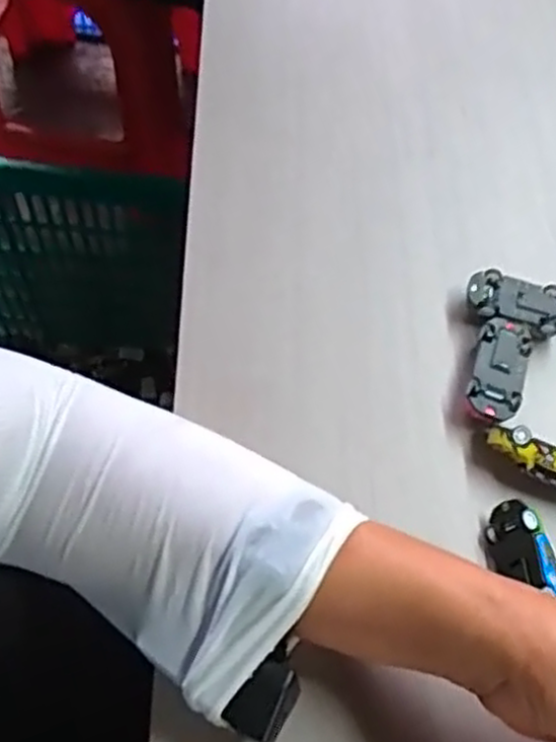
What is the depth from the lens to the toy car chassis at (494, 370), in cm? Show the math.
Opposite edges: (511, 321), (489, 421)
Real size across the line of sight ≈ 5.8 cm
Size in the image = sqrt((511 - 489)^2 + (421 - 321)^2) = 102 px
Focal length ≈ 750 px
Depth = focal length * real size / size in the image = 750 * 5.8 / 102 = 42.6 cm
